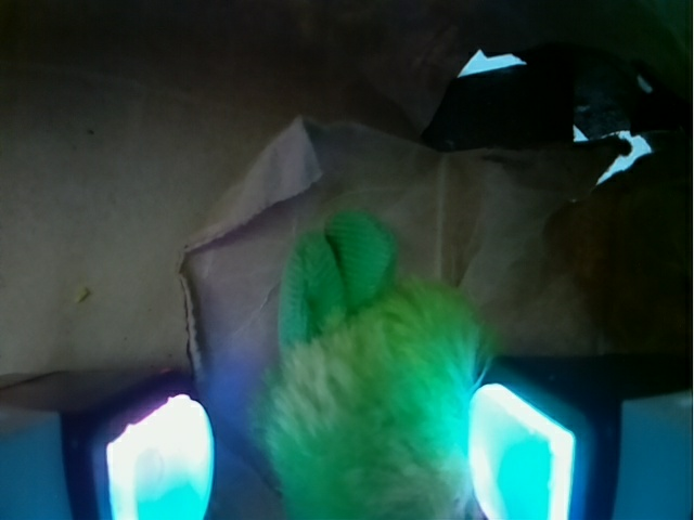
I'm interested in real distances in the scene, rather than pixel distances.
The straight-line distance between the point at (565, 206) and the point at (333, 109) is 5.4 centimeters.
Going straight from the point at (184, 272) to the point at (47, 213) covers 2.7 centimeters.
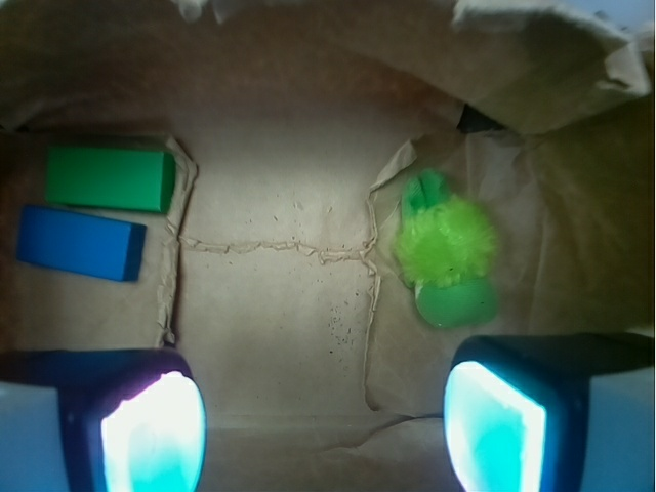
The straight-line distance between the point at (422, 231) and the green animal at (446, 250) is 1.3 centimeters.
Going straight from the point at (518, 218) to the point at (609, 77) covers 10.7 centimeters.
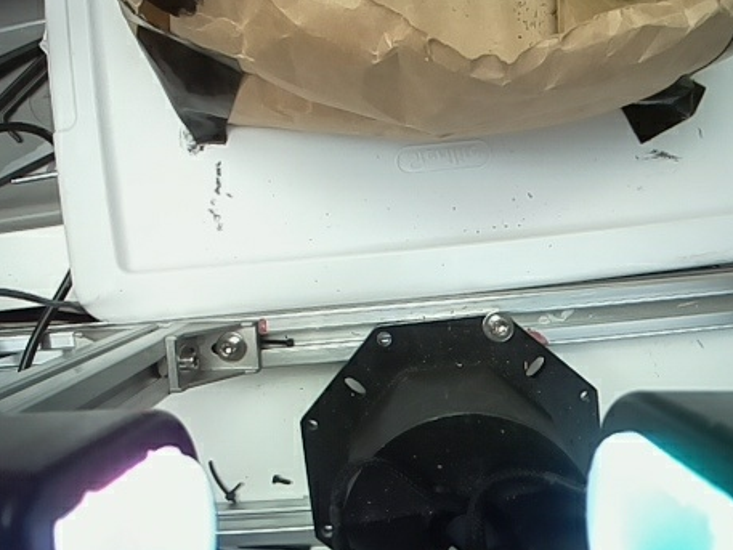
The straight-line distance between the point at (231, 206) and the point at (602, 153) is 21.7 centimeters.
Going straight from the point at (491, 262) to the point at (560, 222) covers 4.7 centimeters.
